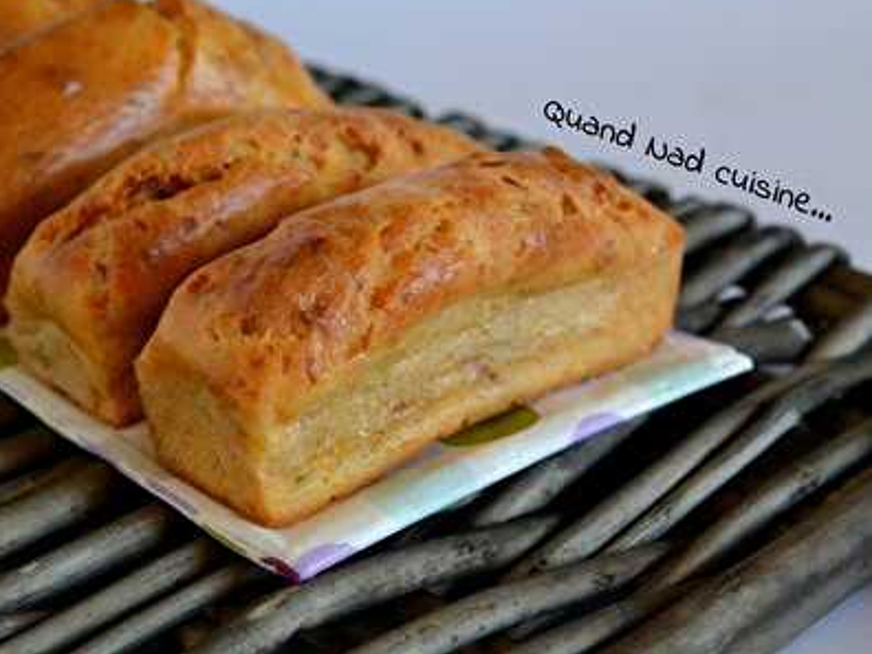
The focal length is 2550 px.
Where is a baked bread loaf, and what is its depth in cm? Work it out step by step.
Position in the image: (401, 327)
Edges: (150, 428), (666, 216)
Span in pixels = sqrt((666 - 150)**2 + (428 - 216)**2) = 558 px
Real span ~ 9.2 cm
Depth = focal length * real span / span in pixels = 2550 * 9.2 / 558 = 42.0 cm
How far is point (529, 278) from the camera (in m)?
0.43
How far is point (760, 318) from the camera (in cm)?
50.0
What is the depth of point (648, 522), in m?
0.43
